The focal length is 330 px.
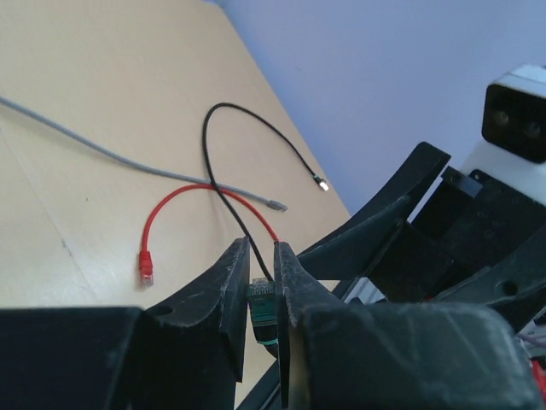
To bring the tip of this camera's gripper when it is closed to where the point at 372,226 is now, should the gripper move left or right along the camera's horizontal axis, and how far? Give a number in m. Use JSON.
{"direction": "right", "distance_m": 0.062}

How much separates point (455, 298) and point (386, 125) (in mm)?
648

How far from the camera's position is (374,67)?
0.716 meters

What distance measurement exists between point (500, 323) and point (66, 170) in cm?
43.3

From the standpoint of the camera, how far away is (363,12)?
69.5 centimetres

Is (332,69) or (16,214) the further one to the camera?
(332,69)

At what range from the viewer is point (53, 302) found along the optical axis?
0.310 meters

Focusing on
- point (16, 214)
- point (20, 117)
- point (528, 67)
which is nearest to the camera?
point (528, 67)

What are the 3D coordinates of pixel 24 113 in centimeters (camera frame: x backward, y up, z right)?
(-36.8, 10.8, -28.0)

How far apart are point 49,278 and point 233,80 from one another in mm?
544

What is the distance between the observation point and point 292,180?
70.0cm

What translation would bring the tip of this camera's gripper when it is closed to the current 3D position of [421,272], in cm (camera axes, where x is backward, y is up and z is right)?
(-5.8, -2.3, 9.7)

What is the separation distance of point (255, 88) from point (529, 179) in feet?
2.219

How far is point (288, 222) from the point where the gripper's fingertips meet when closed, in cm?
47.8

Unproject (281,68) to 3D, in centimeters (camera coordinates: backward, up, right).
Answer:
(-82.5, 35.0, 1.4)

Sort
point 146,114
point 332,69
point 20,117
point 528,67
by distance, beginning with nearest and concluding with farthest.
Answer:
point 528,67 → point 20,117 → point 146,114 → point 332,69

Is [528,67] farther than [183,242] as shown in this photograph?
No

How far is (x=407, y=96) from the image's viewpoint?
0.699 m

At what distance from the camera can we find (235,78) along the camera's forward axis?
728 millimetres

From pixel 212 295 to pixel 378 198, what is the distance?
142 mm

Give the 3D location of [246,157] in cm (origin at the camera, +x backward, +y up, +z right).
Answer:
(-62.4, 9.7, -5.4)

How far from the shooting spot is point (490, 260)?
7.29 inches

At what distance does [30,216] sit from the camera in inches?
12.95

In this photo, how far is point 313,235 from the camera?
66.6 cm

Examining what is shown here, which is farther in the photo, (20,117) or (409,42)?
(409,42)

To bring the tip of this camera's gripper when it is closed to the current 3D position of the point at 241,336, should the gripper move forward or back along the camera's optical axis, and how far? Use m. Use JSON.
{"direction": "back", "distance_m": 0.038}

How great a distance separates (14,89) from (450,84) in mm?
708
